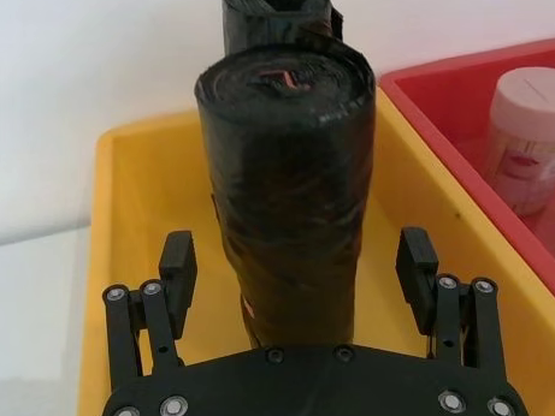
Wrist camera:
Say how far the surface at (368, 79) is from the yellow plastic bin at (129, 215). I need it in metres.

Approx. 0.200 metres.

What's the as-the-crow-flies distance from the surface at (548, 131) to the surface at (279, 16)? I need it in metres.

Approx. 0.189 metres.

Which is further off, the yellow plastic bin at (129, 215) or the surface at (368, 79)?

The yellow plastic bin at (129, 215).

